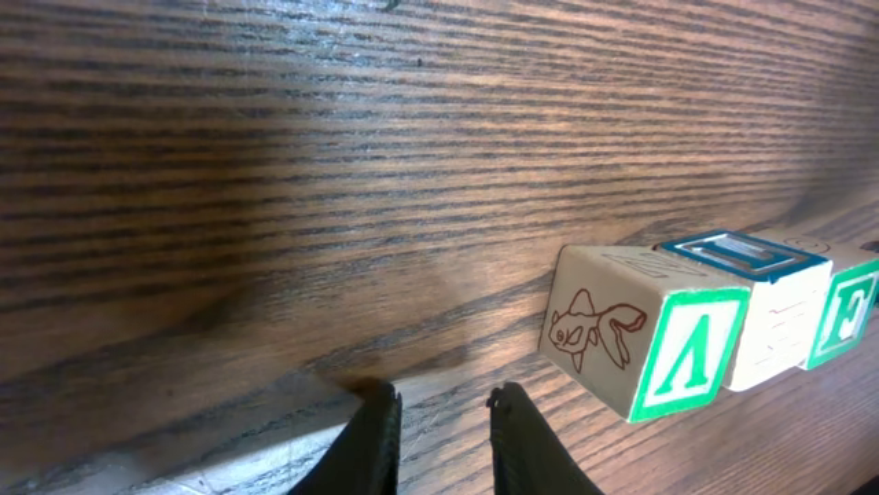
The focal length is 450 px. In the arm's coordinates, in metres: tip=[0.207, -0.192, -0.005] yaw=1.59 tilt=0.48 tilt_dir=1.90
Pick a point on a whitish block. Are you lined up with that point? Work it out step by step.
Whitish block: pixel (846, 307)
Spot straight below the gripper: (419, 383)
Offset right in the image ≈ 0.116 m
Offset up in the image ≈ 0.009 m
Image right, in the arm's axes = (cos(yaw), sin(yaw)) = (cos(1.59), sin(1.59)) = (-0.019, 1.000)
Image up, in the arm's axes = (-sin(yaw), cos(yaw)) = (-1.000, -0.019)
Move = offset right × image right + offset up × image up = 0.116 × (-0.019, 1.000) + 0.009 × (-1.000, -0.019) = (-0.011, 0.116) m
Target = tip + move = (0.207, -0.192) + (-0.011, 0.116) = (0.196, -0.076) m
Distance to move = √((-0.011)² + 0.116²) = 0.117 m
Lined up (within 0.02 m)? 0.117 ≥ 0.02, so no
